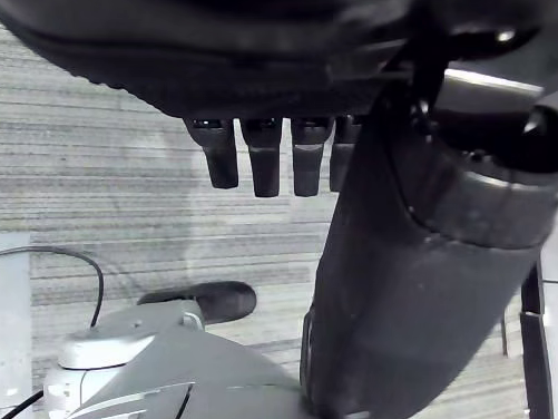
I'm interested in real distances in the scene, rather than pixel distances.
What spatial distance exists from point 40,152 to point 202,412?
563mm

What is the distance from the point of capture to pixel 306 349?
124 millimetres

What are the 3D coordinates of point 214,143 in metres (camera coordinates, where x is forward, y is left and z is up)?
(0.150, 0.028, 0.028)

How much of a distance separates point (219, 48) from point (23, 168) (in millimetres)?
628

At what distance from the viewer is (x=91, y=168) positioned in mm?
570

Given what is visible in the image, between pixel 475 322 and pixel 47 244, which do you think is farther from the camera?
pixel 47 244

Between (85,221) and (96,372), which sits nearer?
(96,372)

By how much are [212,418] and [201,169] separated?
19.88 inches

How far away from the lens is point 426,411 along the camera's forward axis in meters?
0.649

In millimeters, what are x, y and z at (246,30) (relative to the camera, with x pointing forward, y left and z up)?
(49, 4, 25)

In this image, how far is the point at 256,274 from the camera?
0.601 metres

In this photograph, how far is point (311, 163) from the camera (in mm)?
168

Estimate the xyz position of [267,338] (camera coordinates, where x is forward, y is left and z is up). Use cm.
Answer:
(59.2, 2.0, -22.6)

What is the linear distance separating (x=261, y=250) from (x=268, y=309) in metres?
0.105

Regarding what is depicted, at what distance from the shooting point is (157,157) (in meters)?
0.590

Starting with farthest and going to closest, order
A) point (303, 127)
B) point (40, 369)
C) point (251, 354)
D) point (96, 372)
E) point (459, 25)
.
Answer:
1. point (40, 369)
2. point (96, 372)
3. point (251, 354)
4. point (303, 127)
5. point (459, 25)

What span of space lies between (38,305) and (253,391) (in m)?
0.524

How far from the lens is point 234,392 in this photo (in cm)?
15.0

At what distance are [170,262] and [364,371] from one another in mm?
540

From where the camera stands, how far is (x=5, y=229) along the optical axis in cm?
54.2

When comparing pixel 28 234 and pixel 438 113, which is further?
pixel 28 234

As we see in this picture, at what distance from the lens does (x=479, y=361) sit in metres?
0.695

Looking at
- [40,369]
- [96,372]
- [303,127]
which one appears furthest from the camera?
[40,369]
